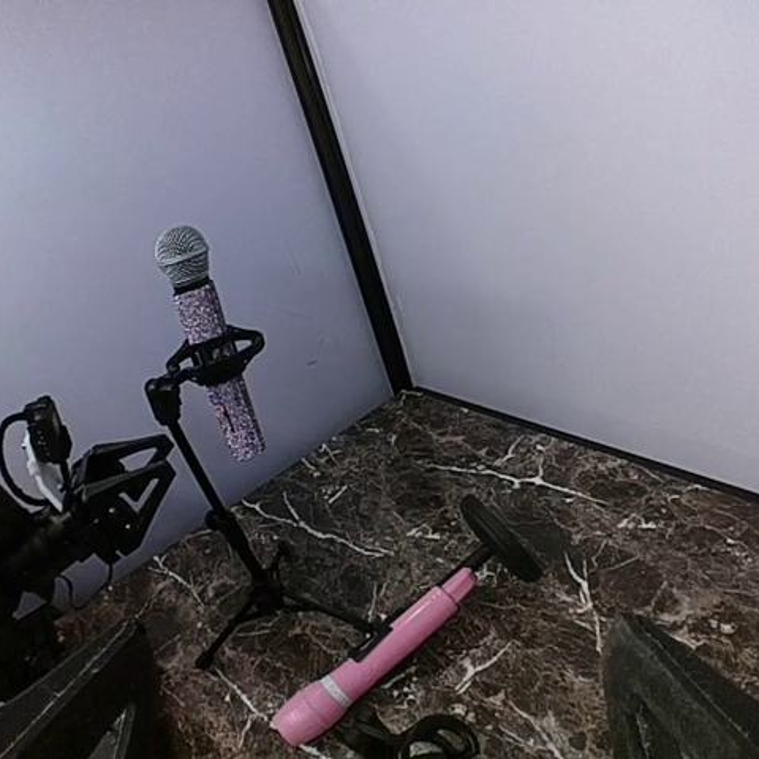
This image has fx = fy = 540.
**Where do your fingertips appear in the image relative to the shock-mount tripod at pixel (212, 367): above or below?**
below

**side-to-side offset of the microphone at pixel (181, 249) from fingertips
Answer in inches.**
left by 7 in

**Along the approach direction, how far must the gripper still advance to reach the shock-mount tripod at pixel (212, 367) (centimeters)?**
roughly 36 cm

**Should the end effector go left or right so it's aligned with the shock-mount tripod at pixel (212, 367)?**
left

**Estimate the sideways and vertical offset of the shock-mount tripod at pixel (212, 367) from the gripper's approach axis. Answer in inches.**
left by 6 in, down by 4 in

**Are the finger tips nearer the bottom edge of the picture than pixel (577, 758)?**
no

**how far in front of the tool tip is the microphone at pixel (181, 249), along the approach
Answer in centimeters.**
roughly 39 cm

